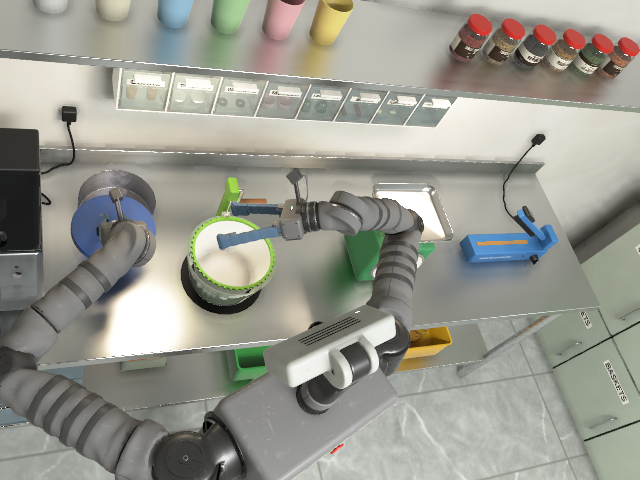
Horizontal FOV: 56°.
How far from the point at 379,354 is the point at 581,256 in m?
2.42

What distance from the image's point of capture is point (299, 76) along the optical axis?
48.35 inches

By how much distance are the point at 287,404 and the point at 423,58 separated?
85.5 centimetres

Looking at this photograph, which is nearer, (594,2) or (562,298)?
(594,2)

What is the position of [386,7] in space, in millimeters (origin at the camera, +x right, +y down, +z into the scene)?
(163, -570, 1470)

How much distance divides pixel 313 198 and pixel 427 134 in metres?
0.45

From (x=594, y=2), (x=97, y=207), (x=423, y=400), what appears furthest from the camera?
(x=423, y=400)

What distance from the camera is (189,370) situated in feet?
7.02

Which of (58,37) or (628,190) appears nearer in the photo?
(58,37)

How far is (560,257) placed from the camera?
2194mm

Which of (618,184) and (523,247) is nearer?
(523,247)

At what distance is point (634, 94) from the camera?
65.94 inches

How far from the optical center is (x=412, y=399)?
2.65 meters

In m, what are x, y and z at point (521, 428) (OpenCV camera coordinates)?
(0.931, 0.871, 2.770)

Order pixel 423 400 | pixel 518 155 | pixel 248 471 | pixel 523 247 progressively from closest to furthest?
1. pixel 248 471
2. pixel 523 247
3. pixel 518 155
4. pixel 423 400

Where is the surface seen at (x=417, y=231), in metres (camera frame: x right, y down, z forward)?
(0.243, -0.021, 1.493)

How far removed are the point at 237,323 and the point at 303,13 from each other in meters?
0.80

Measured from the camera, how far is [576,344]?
9.259 ft

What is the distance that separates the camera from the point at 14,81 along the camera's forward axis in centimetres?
141.5

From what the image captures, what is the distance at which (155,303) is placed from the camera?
5.115ft

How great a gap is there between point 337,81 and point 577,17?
858mm

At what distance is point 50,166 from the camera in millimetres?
1661

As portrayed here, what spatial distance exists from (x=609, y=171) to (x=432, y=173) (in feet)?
3.02
